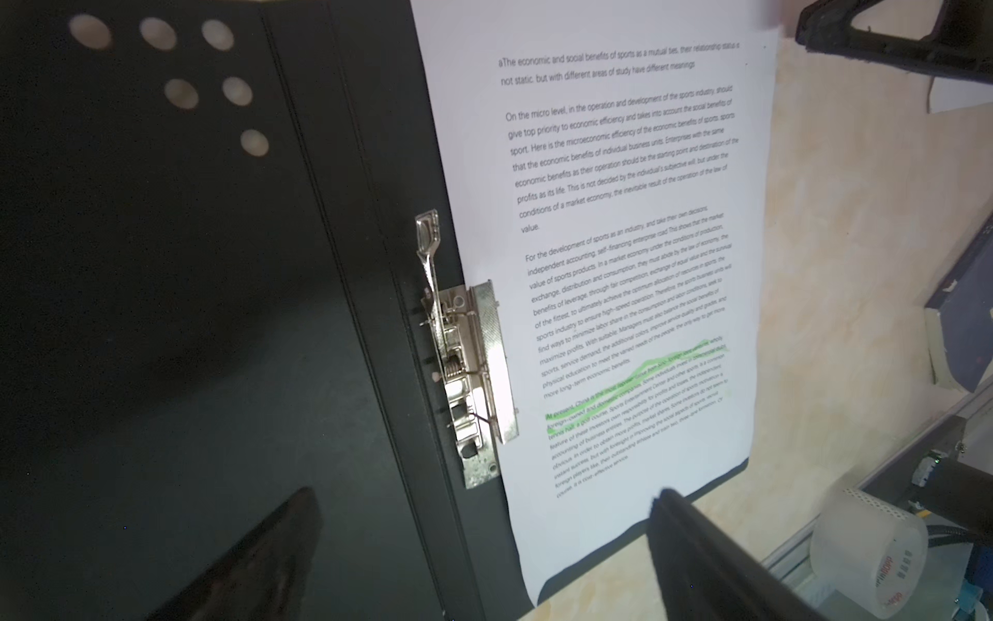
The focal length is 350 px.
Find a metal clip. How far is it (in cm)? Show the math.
Pixel: (460, 309)
Edges: (436, 351), (501, 340)
Size in pixels = √((501 − 436)² + (351 − 340)²) = 66 px
True size ≈ 2.9 cm
Depth = focal length × true size ÷ size in pixels = 350 × 2.9 ÷ 66 = 15.4 cm
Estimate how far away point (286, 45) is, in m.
0.116
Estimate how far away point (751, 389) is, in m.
0.260
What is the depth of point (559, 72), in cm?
15.4
